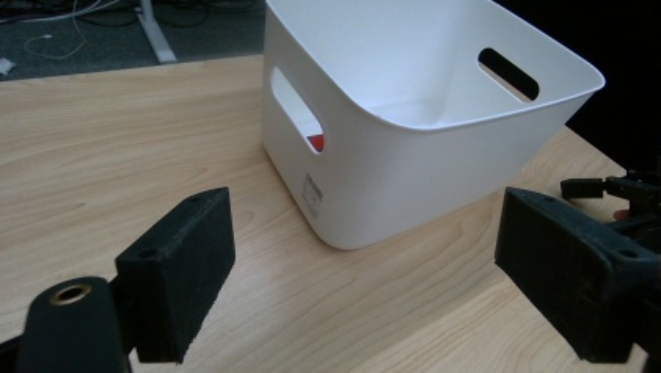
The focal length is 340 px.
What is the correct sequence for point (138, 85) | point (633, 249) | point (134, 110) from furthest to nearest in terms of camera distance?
point (138, 85) → point (134, 110) → point (633, 249)

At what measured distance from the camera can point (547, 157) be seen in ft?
1.524

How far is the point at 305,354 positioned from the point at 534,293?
7.54 inches

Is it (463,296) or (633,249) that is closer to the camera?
(633,249)

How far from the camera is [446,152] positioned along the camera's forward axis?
0.215 m

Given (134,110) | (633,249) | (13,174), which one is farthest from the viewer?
(134,110)

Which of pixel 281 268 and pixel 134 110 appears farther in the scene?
pixel 134 110

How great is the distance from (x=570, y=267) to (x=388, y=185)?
0.150 m

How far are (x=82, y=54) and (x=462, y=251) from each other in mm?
1671

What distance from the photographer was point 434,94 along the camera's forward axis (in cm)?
43.9

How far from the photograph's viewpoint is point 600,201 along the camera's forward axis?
0.426 metres

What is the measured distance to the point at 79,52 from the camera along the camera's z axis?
1385mm

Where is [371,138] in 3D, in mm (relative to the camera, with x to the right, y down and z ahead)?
(22, -26, 188)

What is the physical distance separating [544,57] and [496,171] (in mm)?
127

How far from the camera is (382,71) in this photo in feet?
1.278

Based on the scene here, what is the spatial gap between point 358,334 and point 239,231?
12.6 centimetres

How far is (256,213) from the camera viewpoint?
30.0 centimetres

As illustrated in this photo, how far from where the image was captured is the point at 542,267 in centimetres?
7.8

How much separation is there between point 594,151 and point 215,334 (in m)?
0.569

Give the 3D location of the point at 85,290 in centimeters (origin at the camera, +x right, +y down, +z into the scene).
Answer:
(-4.4, 1.9, 6.1)

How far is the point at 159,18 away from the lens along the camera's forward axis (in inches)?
66.75

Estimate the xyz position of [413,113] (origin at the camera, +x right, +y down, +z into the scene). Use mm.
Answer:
(107, -94, 441)
